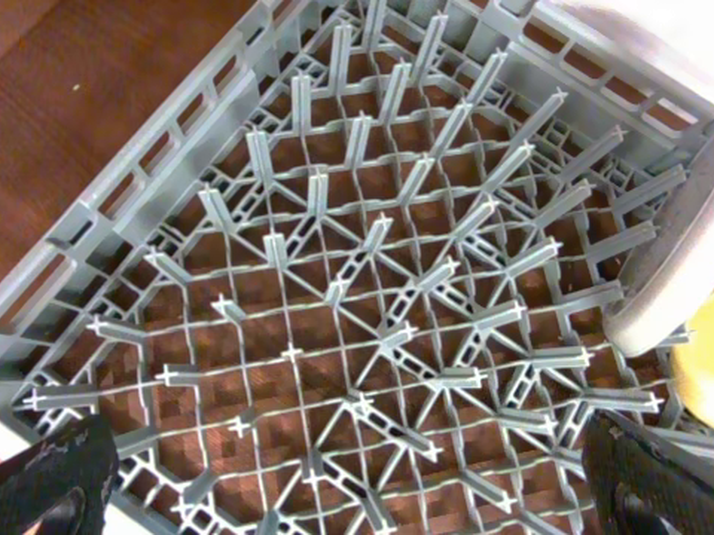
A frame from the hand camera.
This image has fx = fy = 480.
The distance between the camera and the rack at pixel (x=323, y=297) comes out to 38 cm.
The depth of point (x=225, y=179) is 40 cm.
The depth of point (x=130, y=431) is 36 cm.
